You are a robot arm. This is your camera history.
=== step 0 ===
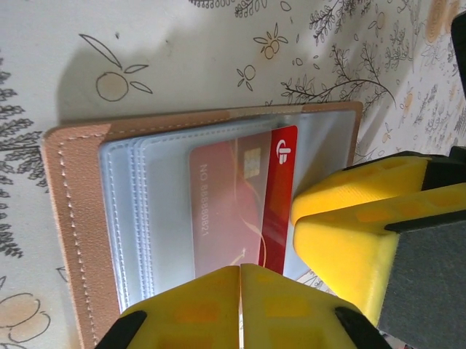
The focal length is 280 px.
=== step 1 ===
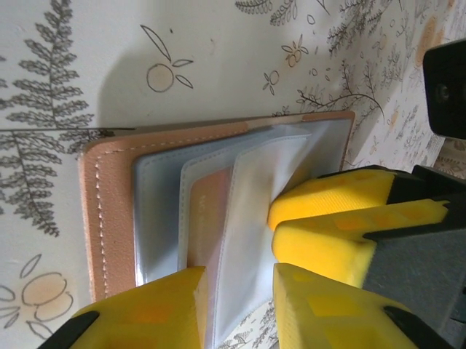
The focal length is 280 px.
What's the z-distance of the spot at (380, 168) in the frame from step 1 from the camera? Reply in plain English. The camera is separated from the spot at (380, 168) in the frame from step 1 by 15.5 centimetres.
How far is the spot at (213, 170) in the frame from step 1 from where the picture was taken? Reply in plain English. The camera's distance to the spot at (213, 170) in the frame from step 1 comes out to 10.1 centimetres.
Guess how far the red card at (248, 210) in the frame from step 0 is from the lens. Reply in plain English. The red card at (248, 210) in the frame from step 0 sits 11.6 centimetres from the camera.
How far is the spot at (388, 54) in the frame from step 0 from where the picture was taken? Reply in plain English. From the lens, the spot at (388, 54) in the frame from step 0 is about 18.3 centimetres away.
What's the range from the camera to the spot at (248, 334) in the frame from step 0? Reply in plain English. The distance between the lens and the spot at (248, 334) in the frame from step 0 is 5.5 centimetres.
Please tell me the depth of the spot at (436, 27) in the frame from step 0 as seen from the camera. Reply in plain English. The spot at (436, 27) in the frame from step 0 is at a depth of 22.7 centimetres.
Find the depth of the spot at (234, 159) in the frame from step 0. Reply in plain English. The depth at the spot at (234, 159) in the frame from step 0 is 10.4 centimetres.
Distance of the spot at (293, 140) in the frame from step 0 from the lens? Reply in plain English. Relative to the camera, the spot at (293, 140) in the frame from step 0 sits at a depth of 12.2 centimetres.
